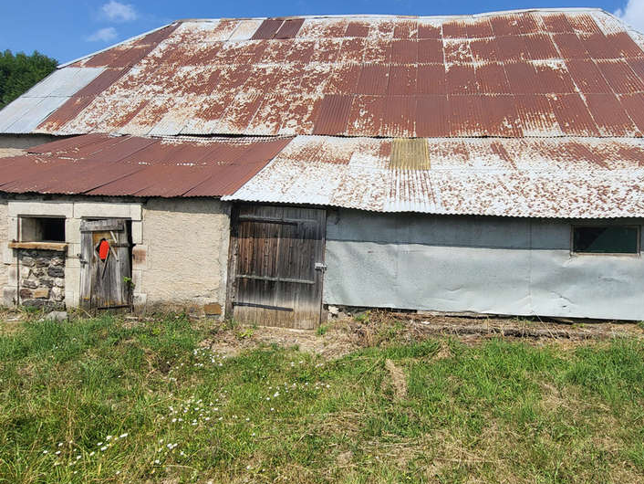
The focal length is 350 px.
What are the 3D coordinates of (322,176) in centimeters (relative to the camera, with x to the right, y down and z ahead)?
(8, -130, 699)

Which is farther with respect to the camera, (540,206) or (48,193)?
(48,193)

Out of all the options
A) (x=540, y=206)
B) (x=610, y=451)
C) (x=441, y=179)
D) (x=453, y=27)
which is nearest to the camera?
(x=610, y=451)

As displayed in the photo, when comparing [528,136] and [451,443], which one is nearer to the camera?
[451,443]

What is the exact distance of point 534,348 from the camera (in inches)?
204

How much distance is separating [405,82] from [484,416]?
29.7ft

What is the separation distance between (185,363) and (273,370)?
50.6 inches

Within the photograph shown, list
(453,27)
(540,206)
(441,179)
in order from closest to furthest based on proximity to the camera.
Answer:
(540,206) < (441,179) < (453,27)

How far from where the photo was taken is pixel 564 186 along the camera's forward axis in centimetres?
588

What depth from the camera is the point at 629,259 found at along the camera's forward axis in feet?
18.2

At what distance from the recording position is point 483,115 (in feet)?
27.5

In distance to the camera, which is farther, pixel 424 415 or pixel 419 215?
pixel 419 215

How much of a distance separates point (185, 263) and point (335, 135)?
4534mm

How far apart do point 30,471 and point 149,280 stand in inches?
168

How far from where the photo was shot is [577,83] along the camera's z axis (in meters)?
8.71

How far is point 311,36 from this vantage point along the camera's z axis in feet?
41.3

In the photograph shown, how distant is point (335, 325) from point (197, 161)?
4.71 metres

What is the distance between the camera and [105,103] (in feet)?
36.1

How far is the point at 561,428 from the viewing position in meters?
3.39

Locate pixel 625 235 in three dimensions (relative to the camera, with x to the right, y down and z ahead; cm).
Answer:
(548, -13, 568)

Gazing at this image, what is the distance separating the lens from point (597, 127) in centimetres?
747

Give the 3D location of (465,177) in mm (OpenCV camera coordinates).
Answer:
(2862, -1266, 6551)

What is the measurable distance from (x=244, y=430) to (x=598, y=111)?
32.9 ft
